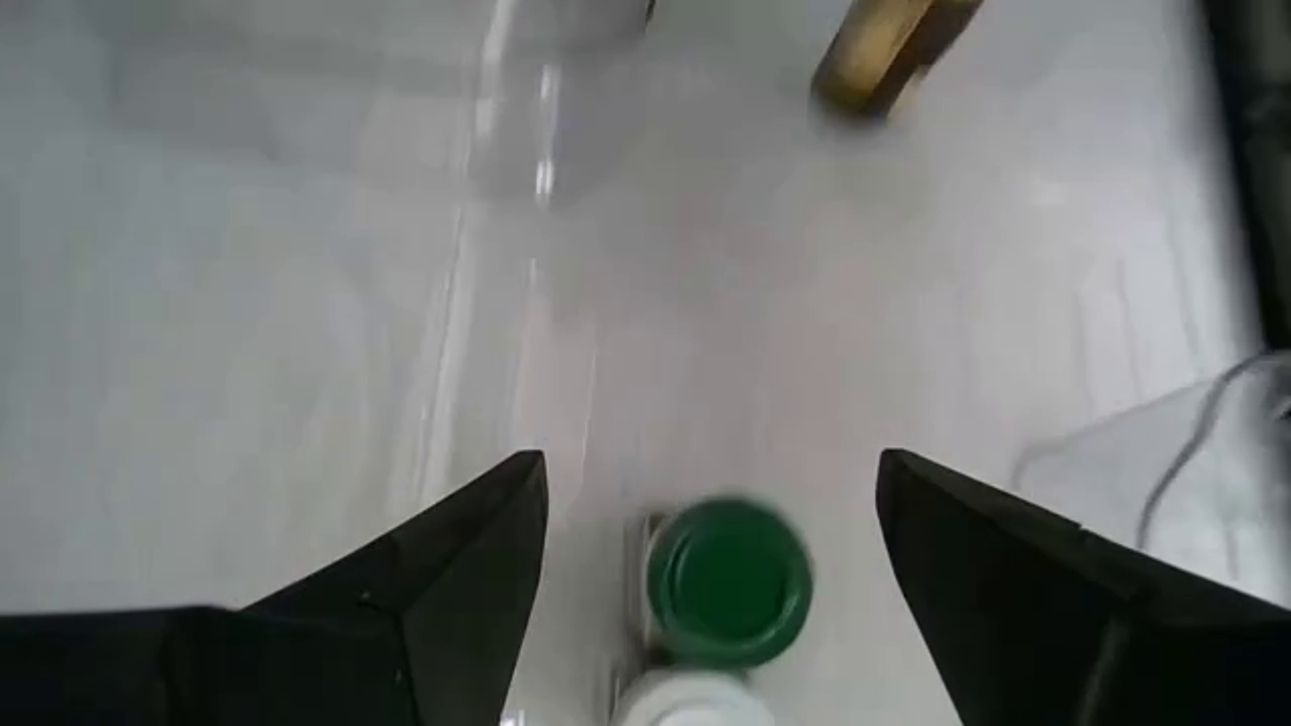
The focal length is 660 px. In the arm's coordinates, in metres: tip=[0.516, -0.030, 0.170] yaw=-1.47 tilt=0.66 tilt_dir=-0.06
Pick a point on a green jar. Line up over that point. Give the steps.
Green jar: pixel (729, 577)
Where the gripper would land: (631, 525)
Gap right in the picture ≈ 0.016 m
Gap up in the picture ≈ -0.018 m
Picture right, in the arm's axes = (cos(yaw), sin(yaw)) = (cos(-1.47), sin(-1.47)) = (0.101, -0.995)
Picture up, in the arm's axes = (-sin(yaw), cos(yaw)) = (0.995, 0.101)
Move = gap right · picture right + gap up · picture up = 0.016 · (0.101, -0.995) + (-0.018) · (0.995, 0.101) = (-0.016, -0.018) m
Target = tip + move = (0.516, -0.030) + (-0.016, -0.018) = (0.500, -0.048) m
Distance to move = √((-0.016)² + (-0.018)²) = 0.024 m
Lined up already (within 0.02 m)? 0.024 ≥ 0.02, so no
